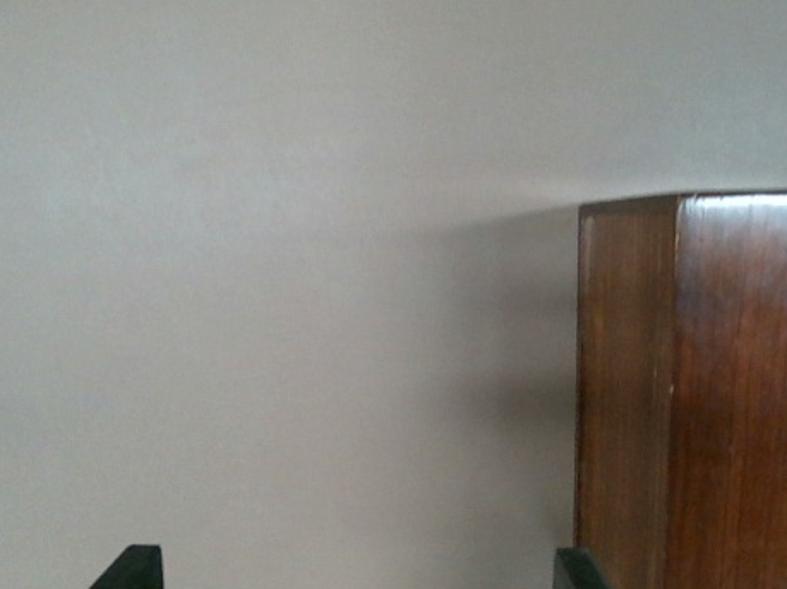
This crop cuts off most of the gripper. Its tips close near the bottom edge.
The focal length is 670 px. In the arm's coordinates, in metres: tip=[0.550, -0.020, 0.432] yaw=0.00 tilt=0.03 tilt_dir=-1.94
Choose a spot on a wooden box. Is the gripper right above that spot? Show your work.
Wooden box: pixel (762, 329)
Going straight down, the gripper lands at: (393, 346)
Gap right in the image ≈ 0.220 m
Gap up in the image ≈ 0.034 m
Image right, in the arm's axes = (cos(yaw), sin(yaw)) = (cos(0.00), sin(0.00)) = (1.000, 0.000)
Image up, in the arm's axes = (-sin(yaw), cos(yaw)) = (0.000, 1.000)
Move = gap right × image right + gap up × image up = 0.220 × (1.000, 0.000) + 0.034 × (0.000, 1.000) = (0.220, 0.034) m
Target = tip + move = (0.550, -0.020) + (0.220, 0.034) = (0.770, 0.014) m
Distance to move = √(0.220² + 0.034²) = 0.223 m
Lined up (within 0.02 m)? 0.223 ≥ 0.02, so no
